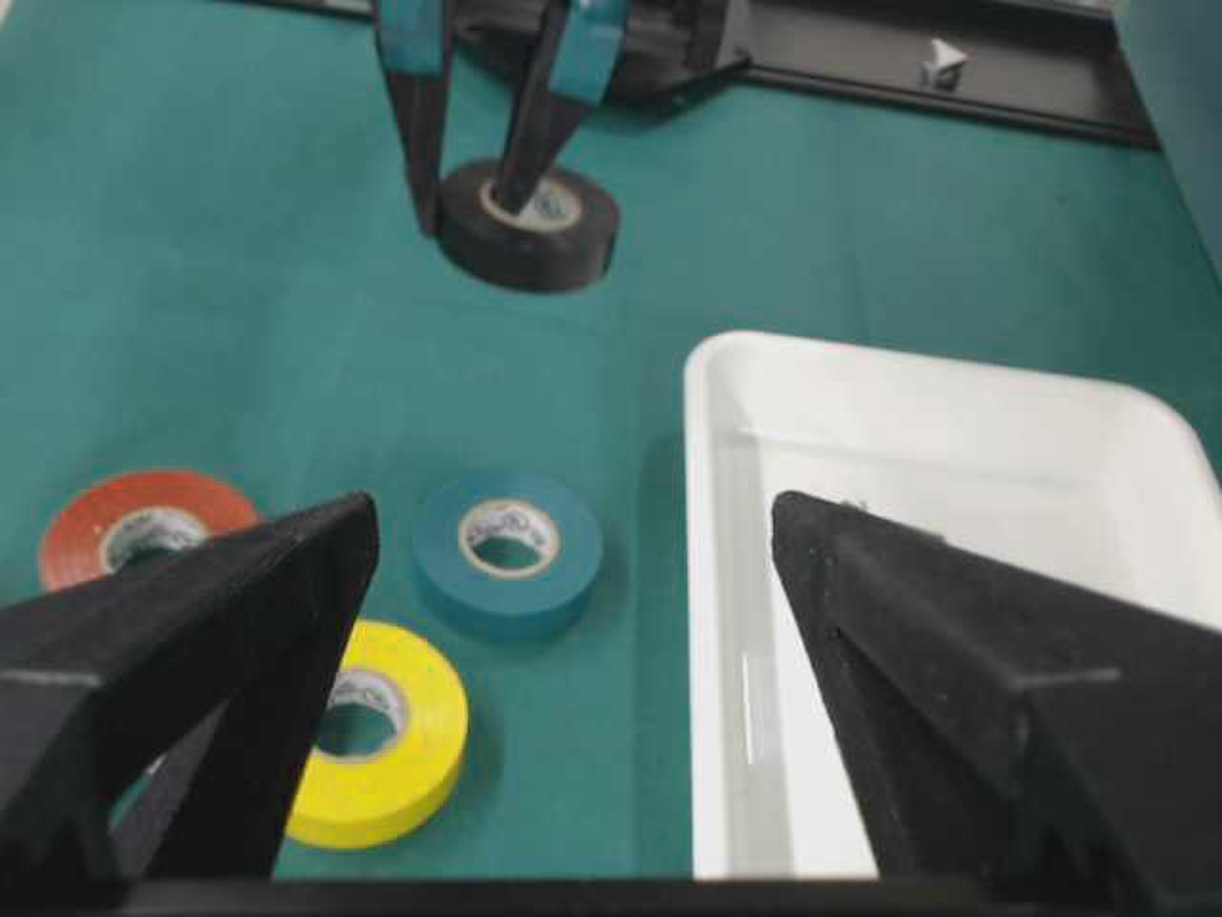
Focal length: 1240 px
> How wide must the gripper open to fit around the teal roll located at <506, 545>?
[1] 11.3 cm [2] 6.7 cm [3] 19.0 cm
[2]
> From the camera, how far is the teal roll located at <506, 545>?
[1] 47.2 cm [2] 88.3 cm
[1]
> I'd like the distance from the camera to the yellow tape located at <363, 801>.
[1] 18.3 cm [2] 37.3 cm [3] 76.2 cm [4] 155.7 cm
[2]
